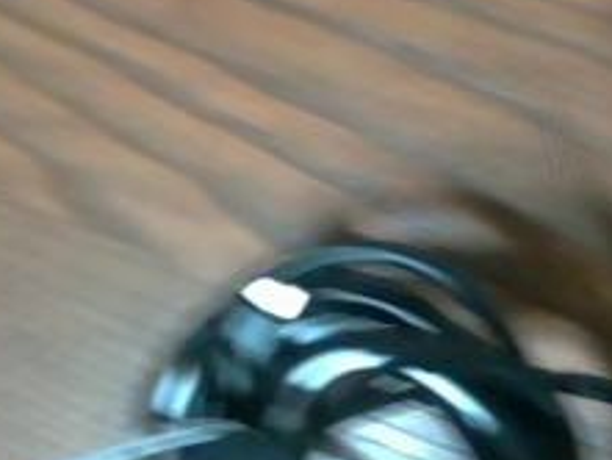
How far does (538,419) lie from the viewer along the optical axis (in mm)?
162

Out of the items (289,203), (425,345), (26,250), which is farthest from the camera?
(26,250)

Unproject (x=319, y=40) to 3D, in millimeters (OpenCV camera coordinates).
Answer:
(3, -40, 196)

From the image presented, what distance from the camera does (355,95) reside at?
0.194 metres

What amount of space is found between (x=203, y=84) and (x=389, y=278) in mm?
61

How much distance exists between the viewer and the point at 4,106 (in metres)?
0.225

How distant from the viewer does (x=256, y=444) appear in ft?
0.608

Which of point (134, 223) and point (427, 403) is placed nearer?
point (427, 403)

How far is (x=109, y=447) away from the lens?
218 millimetres

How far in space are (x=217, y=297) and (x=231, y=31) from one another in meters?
0.059

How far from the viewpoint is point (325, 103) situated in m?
0.196

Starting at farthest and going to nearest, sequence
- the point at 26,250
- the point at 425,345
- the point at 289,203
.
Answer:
the point at 26,250 → the point at 289,203 → the point at 425,345

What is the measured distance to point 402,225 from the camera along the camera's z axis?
190mm

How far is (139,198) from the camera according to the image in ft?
0.698

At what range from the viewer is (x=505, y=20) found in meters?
0.182

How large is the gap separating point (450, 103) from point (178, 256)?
0.071 m

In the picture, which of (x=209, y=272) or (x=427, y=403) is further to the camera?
(x=209, y=272)

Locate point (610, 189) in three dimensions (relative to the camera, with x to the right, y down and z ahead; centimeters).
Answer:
(6.0, -0.8, 17.5)

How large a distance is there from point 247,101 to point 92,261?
0.054 metres

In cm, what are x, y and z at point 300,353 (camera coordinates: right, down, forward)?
(-0.1, 2.5, 17.9)

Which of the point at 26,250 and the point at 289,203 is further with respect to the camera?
the point at 26,250

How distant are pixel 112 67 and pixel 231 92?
3.1cm
